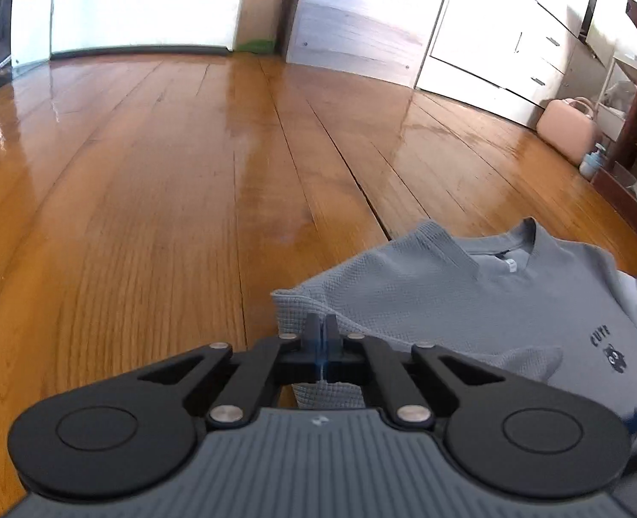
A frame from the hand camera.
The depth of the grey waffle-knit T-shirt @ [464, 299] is 0.232m.
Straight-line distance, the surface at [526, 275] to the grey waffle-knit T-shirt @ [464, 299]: 0.112m.
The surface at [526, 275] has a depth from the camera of 0.279m.
